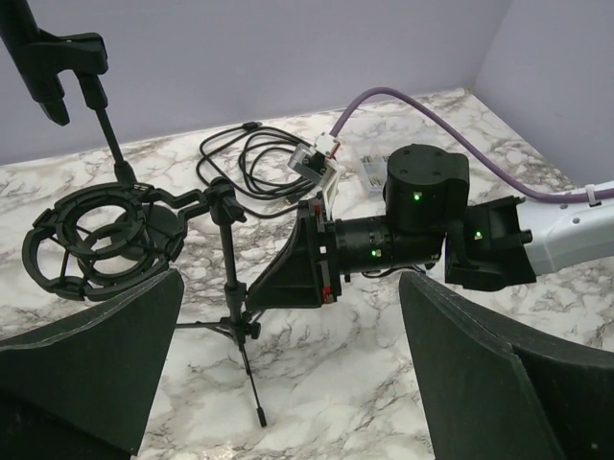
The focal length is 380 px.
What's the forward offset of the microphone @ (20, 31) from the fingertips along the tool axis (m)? The microphone @ (20, 31): 0.287 m.
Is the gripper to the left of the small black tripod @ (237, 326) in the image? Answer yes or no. No
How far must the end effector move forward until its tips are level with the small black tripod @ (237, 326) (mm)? Approximately 125 mm.
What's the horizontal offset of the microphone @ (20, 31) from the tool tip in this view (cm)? For the microphone @ (20, 31): 26.3 cm left.
